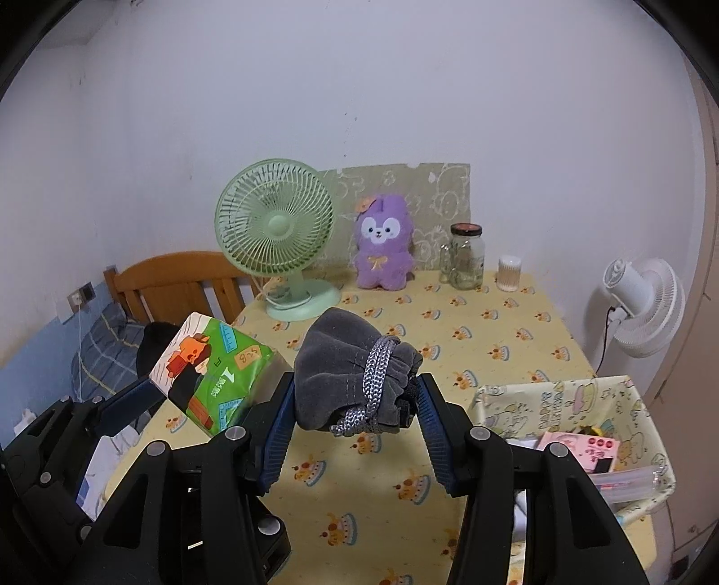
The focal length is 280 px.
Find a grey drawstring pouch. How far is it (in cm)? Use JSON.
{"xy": [355, 376], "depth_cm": 10.2}
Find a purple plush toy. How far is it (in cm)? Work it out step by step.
Pixel: (383, 228)
Edges: (357, 242), (410, 242)
Apparent span = 410 − 357 = 53 px
Actual span ≈ 12.2 cm
Distance from the camera = focal length × actual span ÷ apparent span = 280 × 12.2 ÷ 53 = 64.5 cm
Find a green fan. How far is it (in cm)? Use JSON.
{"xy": [273, 216], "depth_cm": 42.2}
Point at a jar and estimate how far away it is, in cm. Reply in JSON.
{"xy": [460, 257], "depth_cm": 56.5}
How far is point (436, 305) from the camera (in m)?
0.552
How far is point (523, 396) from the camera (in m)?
0.217
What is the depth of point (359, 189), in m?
0.640
